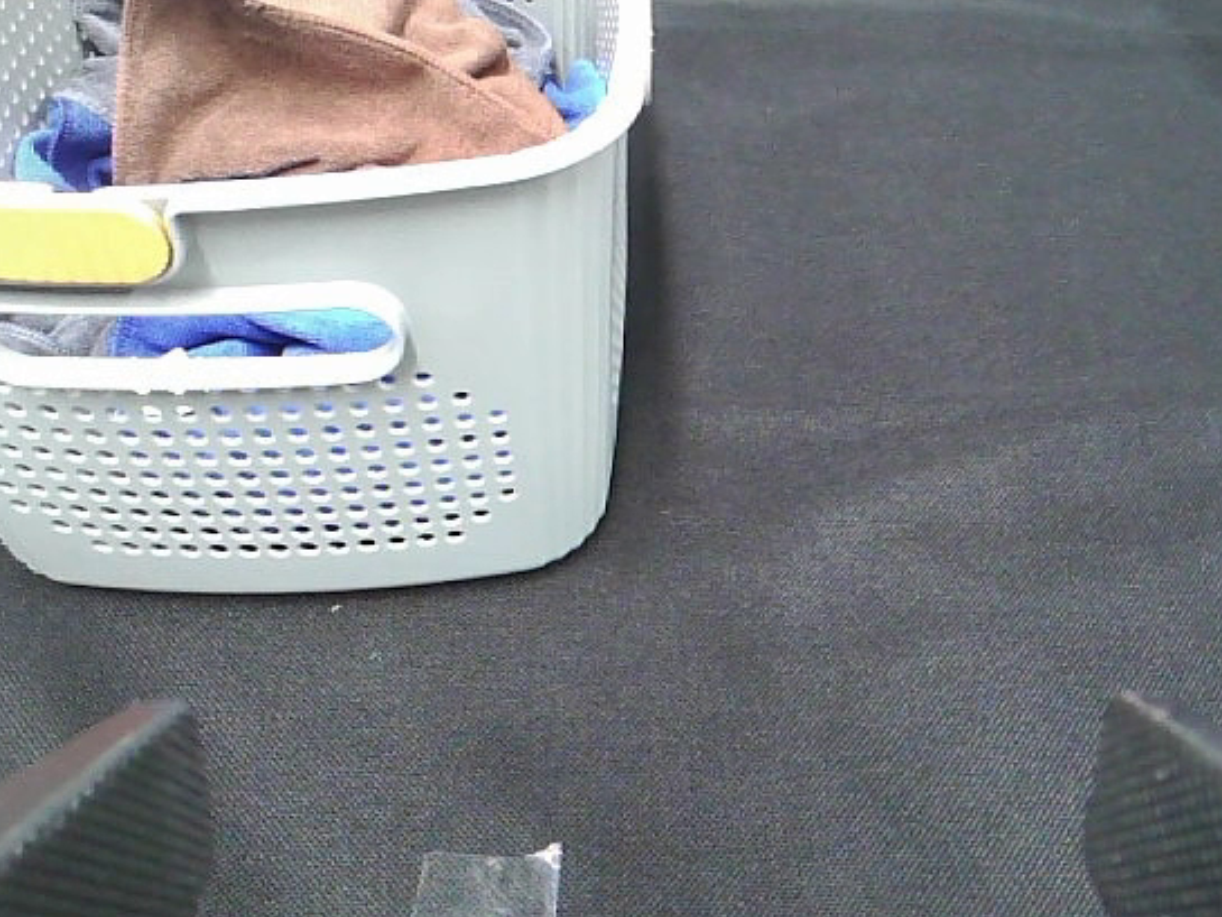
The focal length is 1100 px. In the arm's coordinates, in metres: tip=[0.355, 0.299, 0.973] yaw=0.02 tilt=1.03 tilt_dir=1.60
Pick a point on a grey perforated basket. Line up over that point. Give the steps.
Grey perforated basket: at (299, 480)
Going straight down, the gripper lands: below the picture
Gap right in the picture ≈ -0.112 m
Gap up in the picture ≈ 0.171 m
Picture right, in the arm's axes = (cos(yaw), sin(yaw)) = (cos(0.02), sin(0.02)) = (1.000, 0.020)
Picture up, in the arm's axes = (-sin(yaw), cos(yaw)) = (-0.020, 1.000)
Move = gap right × picture right + gap up × picture up = -0.112 × (1.000, 0.020) + 0.171 × (-0.020, 1.000) = (-0.115, 0.169) m
Target = tip + move = (0.355, 0.299) + (-0.115, 0.169) = (0.240, 0.468) m
Distance to move = √((-0.115)² + 0.169²) = 0.204 m
Already lined up (within 0.02 m)? 0.204 ≥ 0.02, so no
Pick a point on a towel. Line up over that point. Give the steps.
Towel: at (317, 90)
Going straight down, the gripper lands: below the picture
Gap right in the picture ≈ -0.141 m
Gap up in the picture ≈ 0.371 m
Picture right, in the arm's axes = (cos(yaw), sin(yaw)) = (cos(0.02), sin(0.02)) = (1.000, 0.020)
Picture up, in the arm's axes = (-sin(yaw), cos(yaw)) = (-0.020, 1.000)
Move = gap right × picture right + gap up × picture up = -0.141 × (1.000, 0.020) + 0.371 × (-0.020, 1.000) = (-0.148, 0.368) m
Target = tip + move = (0.355, 0.299) + (-0.148, 0.368) = (0.207, 0.667) m
Distance to move = √((-0.148)² + 0.368²) = 0.397 m
Already lined up (within 0.02 m)? 0.397 ≥ 0.02, so no
